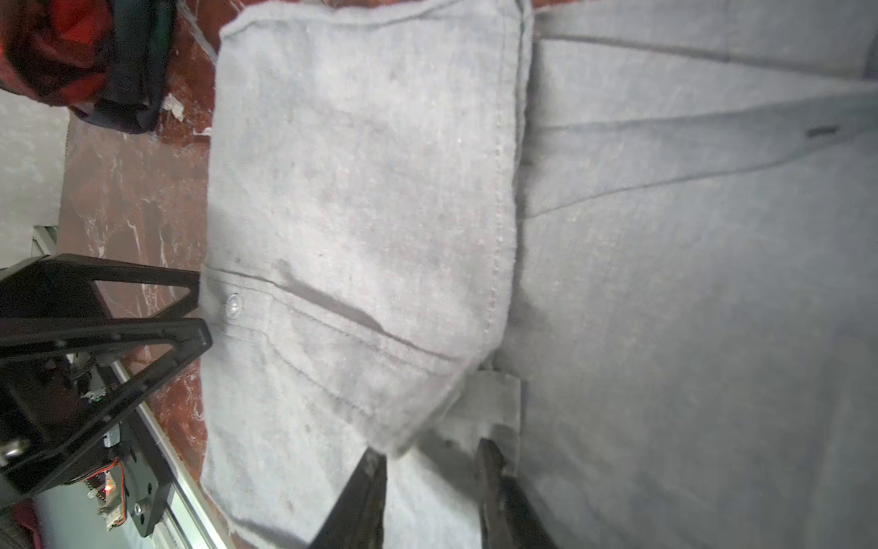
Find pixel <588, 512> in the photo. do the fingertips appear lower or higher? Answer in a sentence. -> In the photo, the fingertips appear higher than pixel <588, 512>.
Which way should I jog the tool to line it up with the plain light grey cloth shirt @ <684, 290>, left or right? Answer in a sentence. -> To center on the plain light grey cloth shirt @ <684, 290>, the arm must translate right.
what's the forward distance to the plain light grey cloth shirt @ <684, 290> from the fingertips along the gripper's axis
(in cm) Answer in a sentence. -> To be level with the plain light grey cloth shirt @ <684, 290>, the gripper must still advance 0.9 centimeters.
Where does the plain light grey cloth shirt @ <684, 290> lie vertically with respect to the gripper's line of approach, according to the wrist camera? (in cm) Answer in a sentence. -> In the gripper's frame, the plain light grey cloth shirt @ <684, 290> sits relative to its pointing line, up or down, at 4.8 centimeters up.
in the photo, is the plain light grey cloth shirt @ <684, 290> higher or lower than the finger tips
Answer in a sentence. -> The plain light grey cloth shirt @ <684, 290> is higher in the photo.
